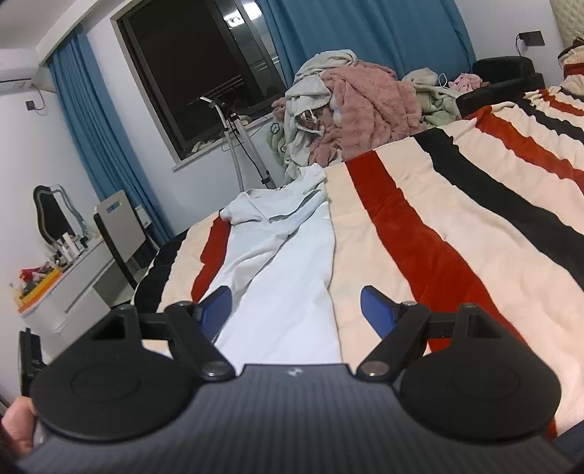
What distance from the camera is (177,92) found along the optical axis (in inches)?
67.29

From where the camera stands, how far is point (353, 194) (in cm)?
59.2

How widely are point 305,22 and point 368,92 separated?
796mm

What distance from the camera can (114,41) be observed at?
54.52 inches

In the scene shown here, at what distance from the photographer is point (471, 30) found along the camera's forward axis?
1.289 metres

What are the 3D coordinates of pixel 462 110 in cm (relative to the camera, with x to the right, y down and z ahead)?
(78.8, -55.4, 103.4)

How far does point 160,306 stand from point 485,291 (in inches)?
22.17

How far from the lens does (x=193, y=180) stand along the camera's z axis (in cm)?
189.5

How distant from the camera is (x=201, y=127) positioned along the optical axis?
6.048 ft

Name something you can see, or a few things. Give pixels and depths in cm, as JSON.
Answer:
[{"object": "white shirt", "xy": [288, 292], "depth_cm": 37.8}]

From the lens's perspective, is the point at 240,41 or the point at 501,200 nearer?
the point at 501,200

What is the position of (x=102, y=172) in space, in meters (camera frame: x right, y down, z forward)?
(-1.509, -0.422, 1.682)

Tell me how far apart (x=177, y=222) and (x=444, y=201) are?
199.0 cm

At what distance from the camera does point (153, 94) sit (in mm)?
1682

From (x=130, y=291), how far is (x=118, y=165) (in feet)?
3.170

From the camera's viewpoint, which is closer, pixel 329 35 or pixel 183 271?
pixel 183 271

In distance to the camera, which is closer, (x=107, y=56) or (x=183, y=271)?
(x=183, y=271)

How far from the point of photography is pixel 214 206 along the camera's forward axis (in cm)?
196.4
